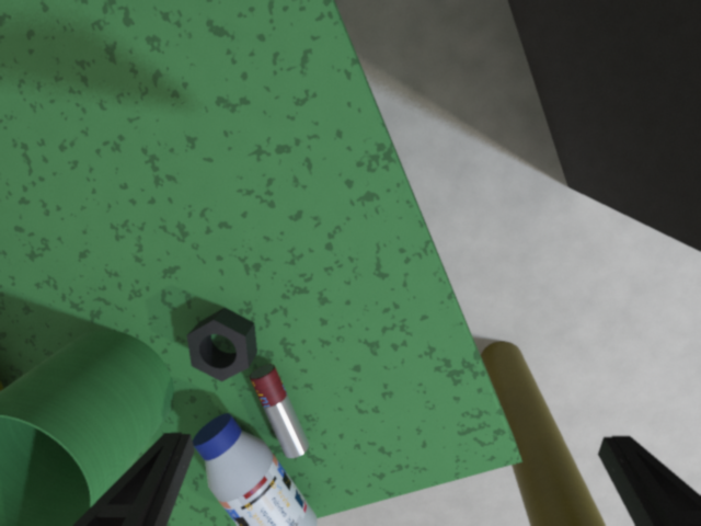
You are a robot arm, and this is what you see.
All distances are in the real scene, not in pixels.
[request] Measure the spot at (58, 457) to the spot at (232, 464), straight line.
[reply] 5 in
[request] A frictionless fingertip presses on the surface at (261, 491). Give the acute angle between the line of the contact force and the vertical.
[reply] 43 deg
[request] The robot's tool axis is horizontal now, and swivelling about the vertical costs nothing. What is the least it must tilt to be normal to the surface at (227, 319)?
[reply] 1 deg
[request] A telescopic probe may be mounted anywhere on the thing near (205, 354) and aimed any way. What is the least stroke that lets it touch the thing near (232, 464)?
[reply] 1 in
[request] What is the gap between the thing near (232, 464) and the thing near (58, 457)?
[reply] 1 in
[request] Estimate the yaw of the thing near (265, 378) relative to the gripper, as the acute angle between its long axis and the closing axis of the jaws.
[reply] 71 deg
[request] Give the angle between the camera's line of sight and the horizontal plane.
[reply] 71 deg
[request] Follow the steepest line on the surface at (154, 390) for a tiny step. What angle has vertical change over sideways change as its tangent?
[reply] 89 deg
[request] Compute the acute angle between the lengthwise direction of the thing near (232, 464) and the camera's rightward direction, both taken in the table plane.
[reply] 60 deg
